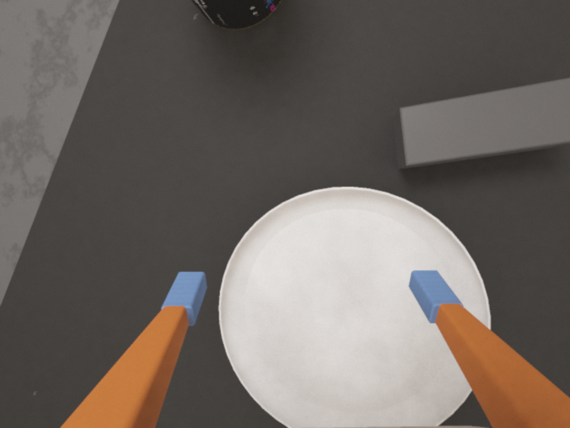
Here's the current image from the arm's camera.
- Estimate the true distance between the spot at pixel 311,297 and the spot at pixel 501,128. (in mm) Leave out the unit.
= 143
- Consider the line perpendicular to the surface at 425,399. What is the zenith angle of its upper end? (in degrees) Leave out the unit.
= 28
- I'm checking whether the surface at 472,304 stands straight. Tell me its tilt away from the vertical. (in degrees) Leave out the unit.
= 52
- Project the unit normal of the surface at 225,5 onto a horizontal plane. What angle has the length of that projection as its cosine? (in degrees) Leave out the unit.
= 0
